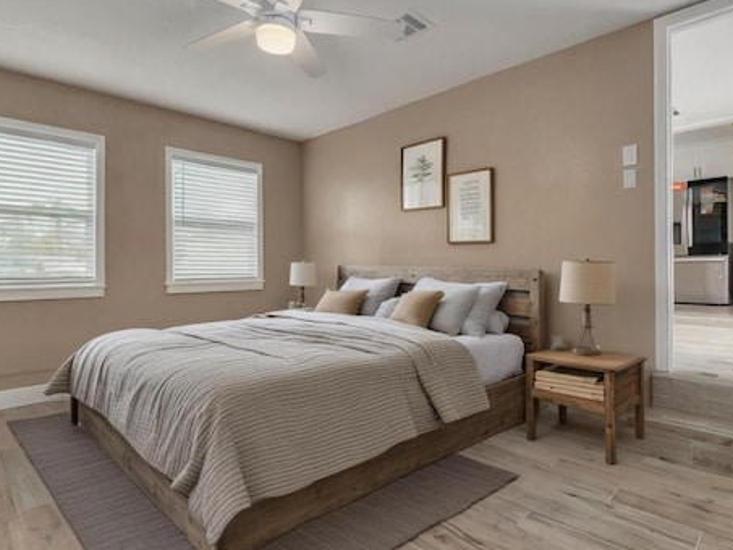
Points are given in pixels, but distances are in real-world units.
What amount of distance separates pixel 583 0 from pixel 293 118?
10.1 ft

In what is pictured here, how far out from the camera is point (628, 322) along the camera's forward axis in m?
3.06

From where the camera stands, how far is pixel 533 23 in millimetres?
3002

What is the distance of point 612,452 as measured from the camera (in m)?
2.47

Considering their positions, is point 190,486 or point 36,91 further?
point 36,91

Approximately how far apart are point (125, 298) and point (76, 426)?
140 cm

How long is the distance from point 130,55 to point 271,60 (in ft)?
3.36

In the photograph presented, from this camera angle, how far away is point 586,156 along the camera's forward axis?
3245 millimetres

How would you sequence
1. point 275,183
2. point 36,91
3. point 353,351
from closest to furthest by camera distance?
1. point 353,351
2. point 36,91
3. point 275,183

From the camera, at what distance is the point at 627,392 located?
2.67m

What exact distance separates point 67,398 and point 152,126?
259cm

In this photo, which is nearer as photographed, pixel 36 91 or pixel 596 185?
pixel 596 185

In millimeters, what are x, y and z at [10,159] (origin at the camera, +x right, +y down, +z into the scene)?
(-2866, -938, 3921)

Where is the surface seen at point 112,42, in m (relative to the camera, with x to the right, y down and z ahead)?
(-1.77, -1.63, 3.36)

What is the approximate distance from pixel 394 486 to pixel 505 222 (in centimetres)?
231

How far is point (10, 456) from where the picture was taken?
2.87 m

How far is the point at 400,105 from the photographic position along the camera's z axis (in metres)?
4.58

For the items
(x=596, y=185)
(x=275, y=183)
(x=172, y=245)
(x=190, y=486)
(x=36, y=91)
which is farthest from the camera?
(x=275, y=183)

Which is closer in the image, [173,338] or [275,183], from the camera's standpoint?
[173,338]

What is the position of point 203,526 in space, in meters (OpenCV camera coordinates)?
(-0.61, 0.95, 1.78)

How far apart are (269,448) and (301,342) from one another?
3.28 feet

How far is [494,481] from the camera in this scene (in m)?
2.34

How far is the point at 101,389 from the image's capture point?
2713 mm
